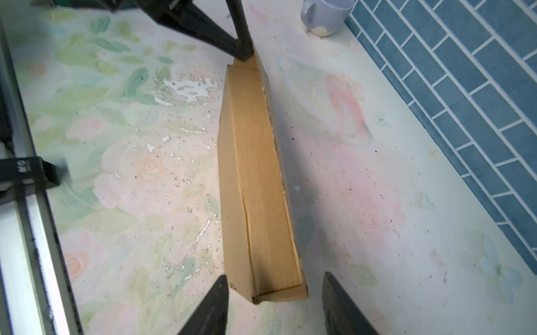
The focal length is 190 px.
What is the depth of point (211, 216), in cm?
27.4
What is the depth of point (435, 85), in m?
0.47
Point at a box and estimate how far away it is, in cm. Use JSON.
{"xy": [261, 258], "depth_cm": 12.0}
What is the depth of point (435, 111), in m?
0.49
